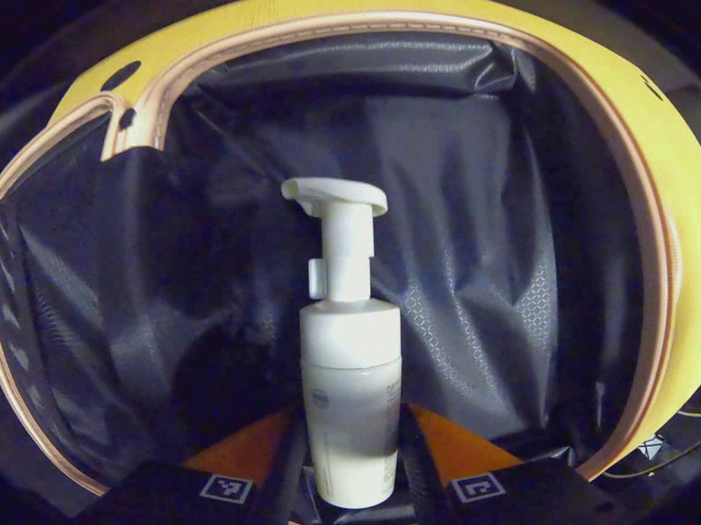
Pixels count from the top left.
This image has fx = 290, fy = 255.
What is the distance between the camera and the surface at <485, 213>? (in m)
0.148 meters
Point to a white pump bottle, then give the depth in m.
<347, 362>, 0.098 meters
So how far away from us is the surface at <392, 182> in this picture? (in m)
0.140 meters
